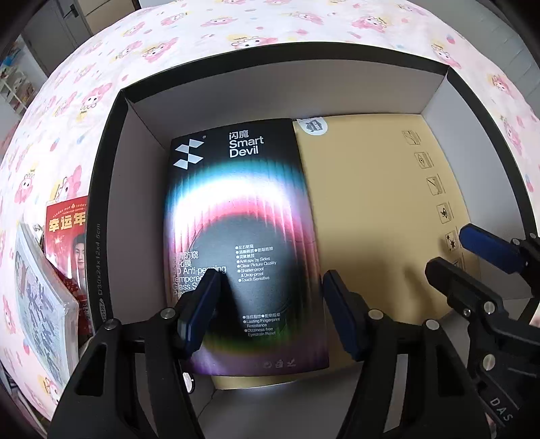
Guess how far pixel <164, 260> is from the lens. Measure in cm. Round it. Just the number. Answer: 13
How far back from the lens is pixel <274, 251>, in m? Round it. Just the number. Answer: 0.12
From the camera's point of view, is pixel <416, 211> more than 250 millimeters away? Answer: No
